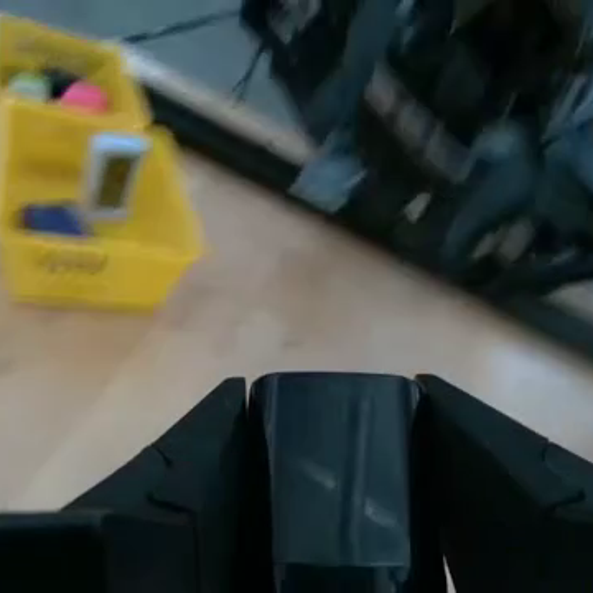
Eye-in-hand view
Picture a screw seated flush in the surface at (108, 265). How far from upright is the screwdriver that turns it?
~79 degrees
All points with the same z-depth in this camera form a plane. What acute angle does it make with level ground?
~55 degrees
